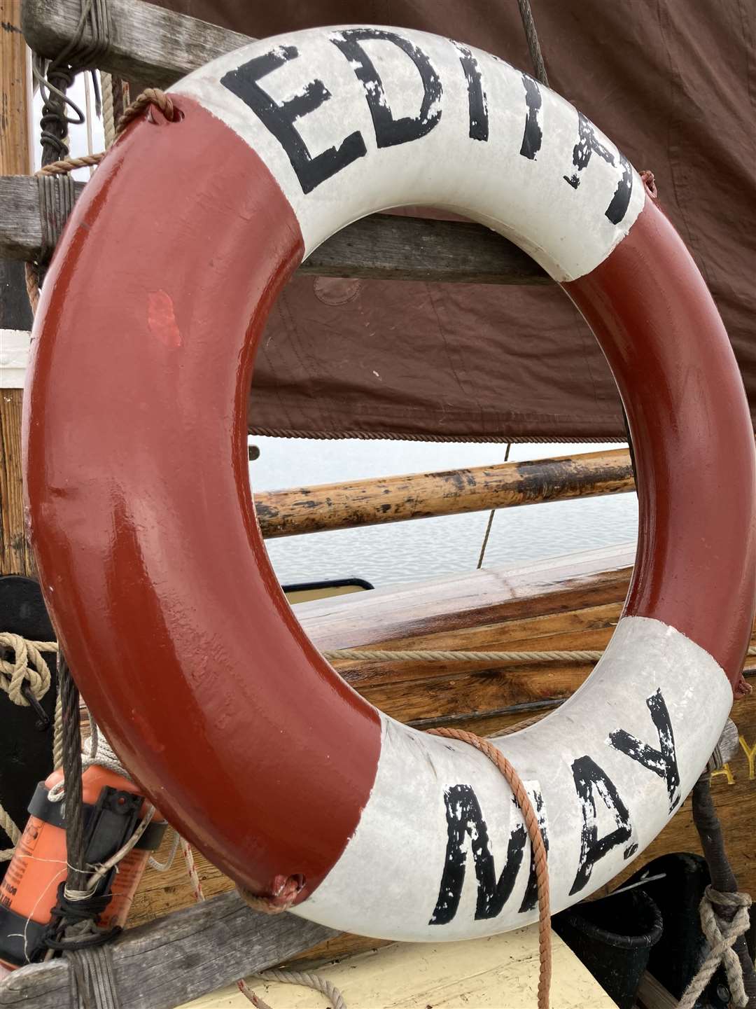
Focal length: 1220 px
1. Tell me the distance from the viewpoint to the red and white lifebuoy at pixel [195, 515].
~91.1 cm.
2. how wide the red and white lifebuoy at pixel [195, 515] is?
~73.0 cm.
